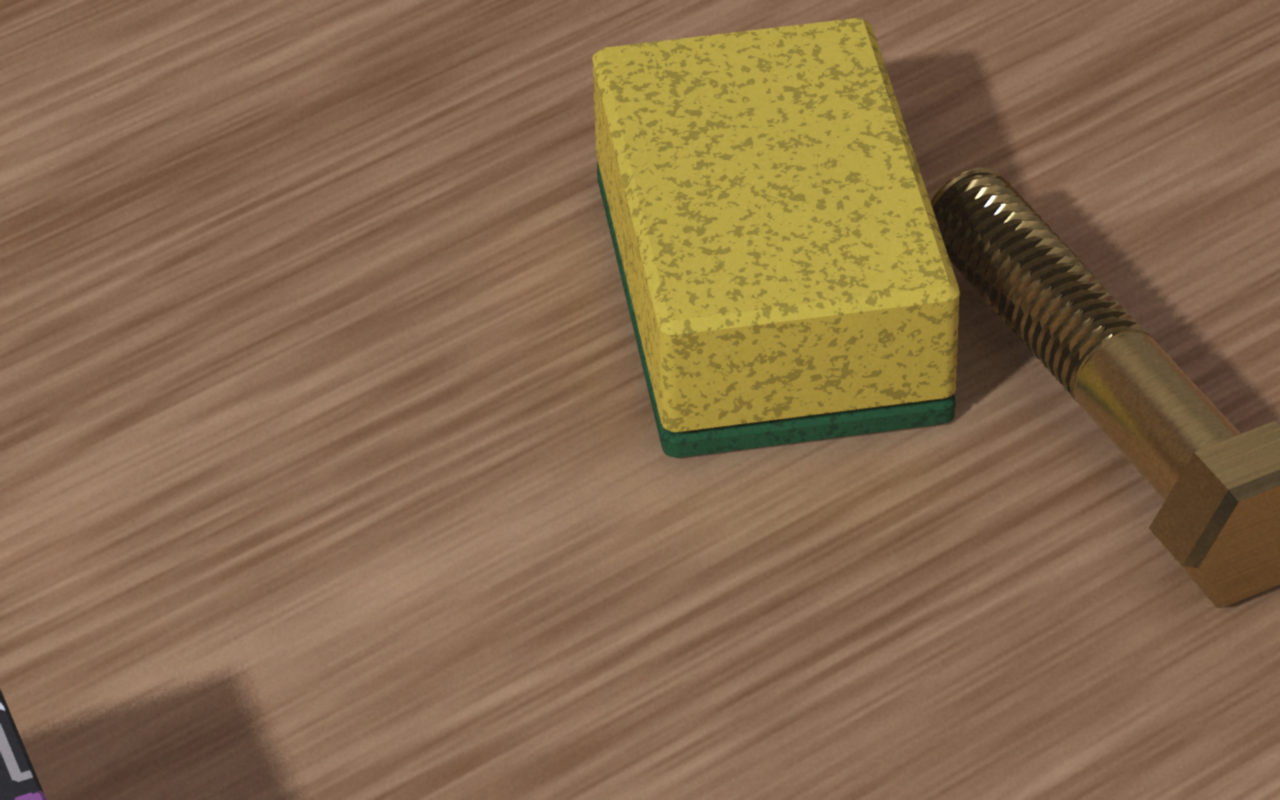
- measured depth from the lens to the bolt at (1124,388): 81.2 centimetres
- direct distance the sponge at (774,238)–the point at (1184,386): 8.6 centimetres
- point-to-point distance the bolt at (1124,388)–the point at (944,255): 4.5 centimetres
